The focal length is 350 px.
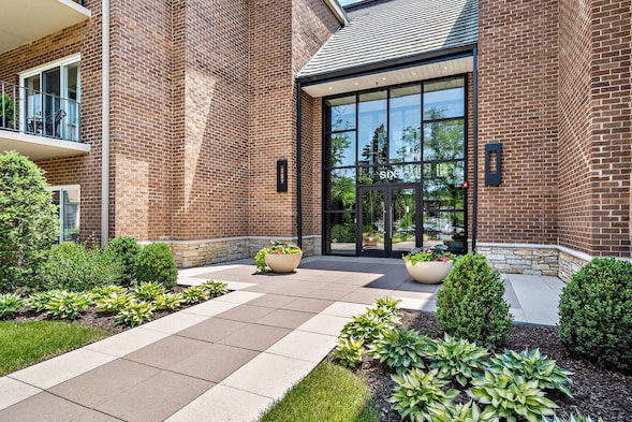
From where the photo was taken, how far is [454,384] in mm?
2876

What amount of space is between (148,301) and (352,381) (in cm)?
373

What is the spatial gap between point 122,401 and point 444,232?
884 cm

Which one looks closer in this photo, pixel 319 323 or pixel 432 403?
pixel 432 403

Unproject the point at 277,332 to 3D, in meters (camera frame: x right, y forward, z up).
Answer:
(-0.46, 4.20, -1.45)

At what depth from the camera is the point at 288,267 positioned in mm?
8055

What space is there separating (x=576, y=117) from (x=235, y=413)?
22.1 feet

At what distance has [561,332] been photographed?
3.34 m

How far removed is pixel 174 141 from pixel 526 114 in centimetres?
834

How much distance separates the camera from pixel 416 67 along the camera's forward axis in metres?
9.13

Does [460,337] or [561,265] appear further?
[561,265]

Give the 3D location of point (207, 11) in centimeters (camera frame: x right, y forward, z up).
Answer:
(-296, 942, 547)

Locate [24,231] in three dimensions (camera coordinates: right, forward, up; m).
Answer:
(-4.66, 5.67, -0.32)

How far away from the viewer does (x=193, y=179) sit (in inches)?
354

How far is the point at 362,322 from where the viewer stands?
12.9ft

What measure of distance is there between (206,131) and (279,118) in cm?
229

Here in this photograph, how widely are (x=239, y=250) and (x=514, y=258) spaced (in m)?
7.39

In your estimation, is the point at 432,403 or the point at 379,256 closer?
the point at 432,403

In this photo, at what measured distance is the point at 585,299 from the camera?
3.14 metres

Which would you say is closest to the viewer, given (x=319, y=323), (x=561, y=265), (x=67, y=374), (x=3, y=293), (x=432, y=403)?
(x=432, y=403)

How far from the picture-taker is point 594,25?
487 cm

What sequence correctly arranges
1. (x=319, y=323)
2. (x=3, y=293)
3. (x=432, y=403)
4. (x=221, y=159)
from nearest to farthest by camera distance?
(x=432, y=403) → (x=319, y=323) → (x=3, y=293) → (x=221, y=159)

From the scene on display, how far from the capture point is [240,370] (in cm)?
321
